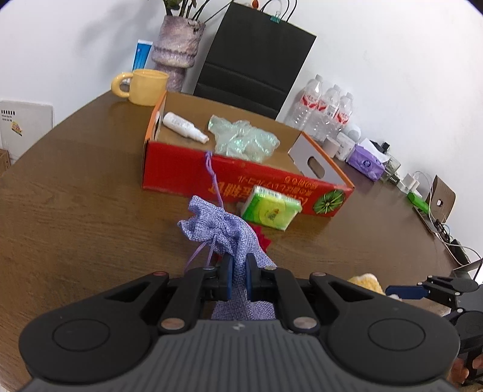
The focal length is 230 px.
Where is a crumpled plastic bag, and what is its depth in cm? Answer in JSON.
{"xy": [244, 138], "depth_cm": 38.9}
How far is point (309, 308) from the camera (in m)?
0.07
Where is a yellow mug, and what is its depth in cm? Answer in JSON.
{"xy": [145, 86], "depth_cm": 44.4}
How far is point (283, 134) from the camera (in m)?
0.51
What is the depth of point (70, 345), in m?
0.04
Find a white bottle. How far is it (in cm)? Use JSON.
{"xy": [184, 124], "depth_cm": 39.8}
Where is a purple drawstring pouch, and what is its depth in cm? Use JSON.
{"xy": [223, 229], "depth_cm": 15.3}
